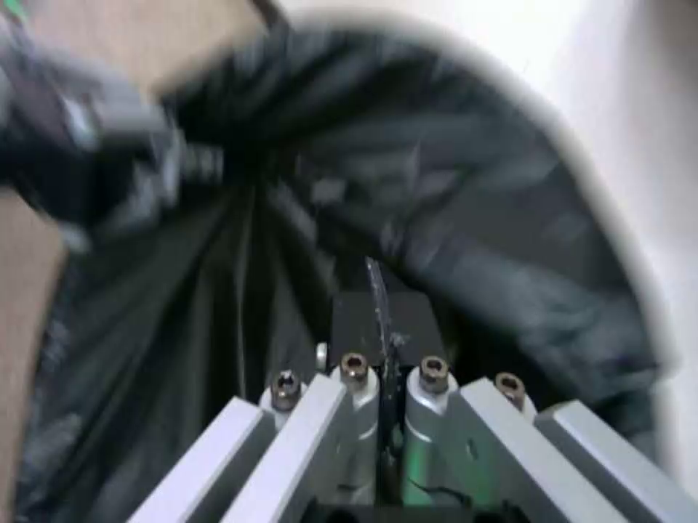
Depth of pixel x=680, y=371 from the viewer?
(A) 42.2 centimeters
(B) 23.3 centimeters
(A)
